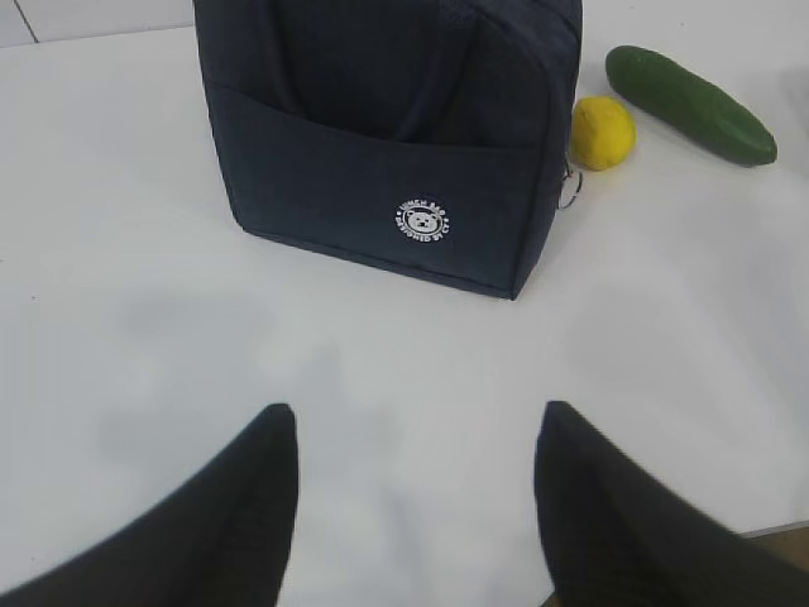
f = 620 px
closest to fingertips? the lunch bag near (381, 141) / the lemon
Answer:
closer: the lunch bag
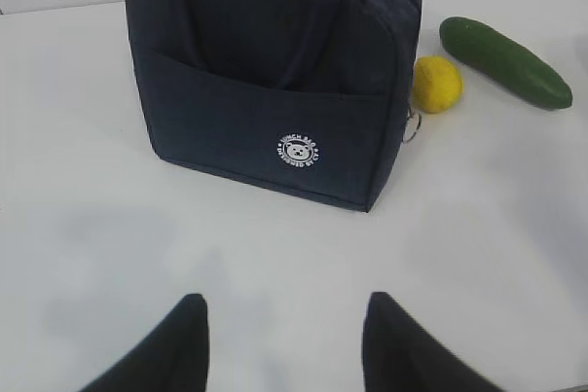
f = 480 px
closest to fingertips? the lemon / the lunch bag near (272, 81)
Answer:
closer: the lunch bag
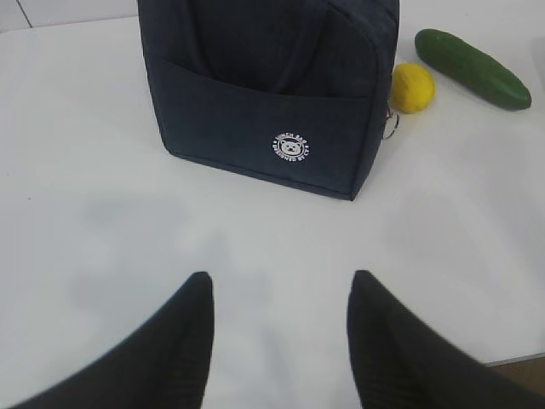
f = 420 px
closest to fingertips? the lemon / the lunch bag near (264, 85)
Answer:
closer: the lunch bag
